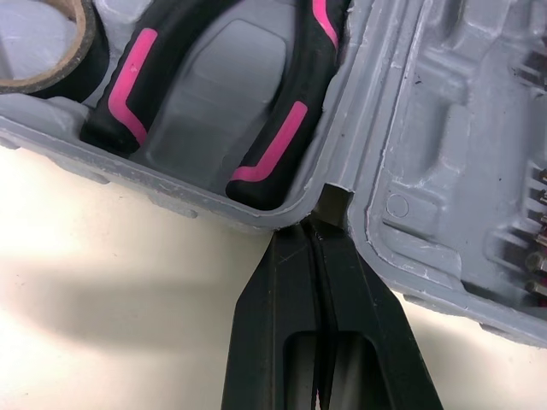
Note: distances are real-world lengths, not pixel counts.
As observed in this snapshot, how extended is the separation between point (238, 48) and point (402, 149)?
0.061 m

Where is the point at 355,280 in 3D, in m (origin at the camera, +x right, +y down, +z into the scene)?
(0.016, 0.016, 0.069)

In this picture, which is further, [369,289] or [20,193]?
[20,193]

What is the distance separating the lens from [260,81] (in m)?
0.105

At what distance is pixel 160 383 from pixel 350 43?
0.360ft

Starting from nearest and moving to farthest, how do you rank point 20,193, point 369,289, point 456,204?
point 369,289 → point 20,193 → point 456,204

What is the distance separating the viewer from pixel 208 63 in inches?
4.09

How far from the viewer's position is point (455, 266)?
8.4 centimetres

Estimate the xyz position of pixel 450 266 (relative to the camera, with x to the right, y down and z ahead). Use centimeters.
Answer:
(4.4, 1.6, 8.4)

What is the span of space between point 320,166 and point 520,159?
8.1cm

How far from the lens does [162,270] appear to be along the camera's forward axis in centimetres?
9.0

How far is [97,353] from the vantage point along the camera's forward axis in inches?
3.24

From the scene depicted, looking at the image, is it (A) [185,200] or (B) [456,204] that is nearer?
(A) [185,200]

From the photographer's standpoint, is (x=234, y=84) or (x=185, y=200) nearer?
(x=185, y=200)

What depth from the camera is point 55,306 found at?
0.083 meters

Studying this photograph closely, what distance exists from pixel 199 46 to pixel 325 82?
0.041 metres

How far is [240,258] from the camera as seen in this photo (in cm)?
9.3

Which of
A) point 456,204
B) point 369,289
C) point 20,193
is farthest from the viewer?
point 456,204

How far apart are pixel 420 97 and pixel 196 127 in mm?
75

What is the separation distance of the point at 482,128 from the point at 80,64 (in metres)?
0.129

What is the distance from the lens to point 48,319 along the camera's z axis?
0.082 meters

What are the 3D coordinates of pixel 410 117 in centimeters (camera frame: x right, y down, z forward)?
(4.5, -2.8, 11.0)

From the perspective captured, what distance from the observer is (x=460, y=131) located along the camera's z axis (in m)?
0.112
